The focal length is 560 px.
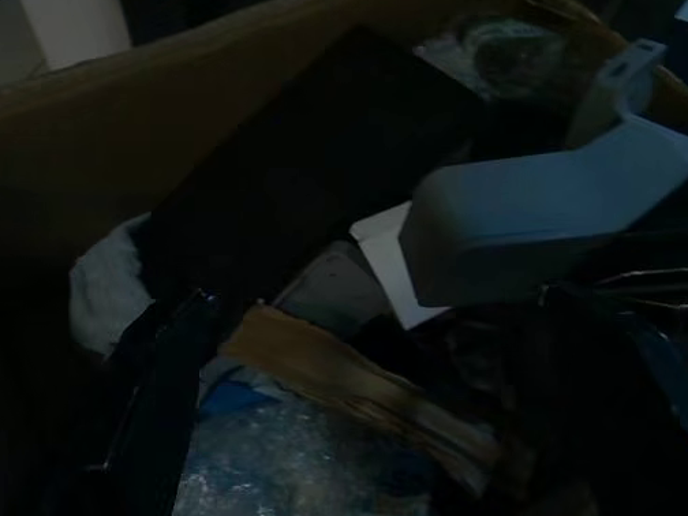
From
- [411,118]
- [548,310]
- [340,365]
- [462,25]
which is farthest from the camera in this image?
[462,25]

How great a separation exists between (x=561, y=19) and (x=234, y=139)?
0.779 ft

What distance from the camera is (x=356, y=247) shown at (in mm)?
285

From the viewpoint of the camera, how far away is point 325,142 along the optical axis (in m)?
0.324

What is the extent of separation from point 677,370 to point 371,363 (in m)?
0.178

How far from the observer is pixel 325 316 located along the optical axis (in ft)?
0.928

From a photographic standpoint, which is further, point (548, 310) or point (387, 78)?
point (387, 78)

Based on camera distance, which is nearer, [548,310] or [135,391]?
[135,391]

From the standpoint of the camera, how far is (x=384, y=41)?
13.52 inches

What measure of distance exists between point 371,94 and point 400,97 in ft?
0.061

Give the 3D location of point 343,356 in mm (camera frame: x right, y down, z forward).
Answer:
(0, 44, 250)

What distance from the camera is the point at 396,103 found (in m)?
0.318

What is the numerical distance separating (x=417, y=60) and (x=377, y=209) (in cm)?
10.1

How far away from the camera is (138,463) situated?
0.073 meters

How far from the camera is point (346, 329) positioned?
10.91 inches

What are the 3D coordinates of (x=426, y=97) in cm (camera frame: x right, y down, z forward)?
(4.7, -9.0, 31.2)

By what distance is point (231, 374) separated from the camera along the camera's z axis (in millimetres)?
264

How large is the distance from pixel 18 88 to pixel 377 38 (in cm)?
20.4

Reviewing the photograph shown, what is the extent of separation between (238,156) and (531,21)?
0.741 feet

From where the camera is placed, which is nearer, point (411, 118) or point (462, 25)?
point (411, 118)

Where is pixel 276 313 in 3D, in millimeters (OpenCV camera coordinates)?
(-33, 27, 274)

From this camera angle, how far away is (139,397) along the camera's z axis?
0.245 ft

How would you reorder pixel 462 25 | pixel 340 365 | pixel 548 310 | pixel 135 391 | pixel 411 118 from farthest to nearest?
pixel 462 25
pixel 411 118
pixel 340 365
pixel 548 310
pixel 135 391
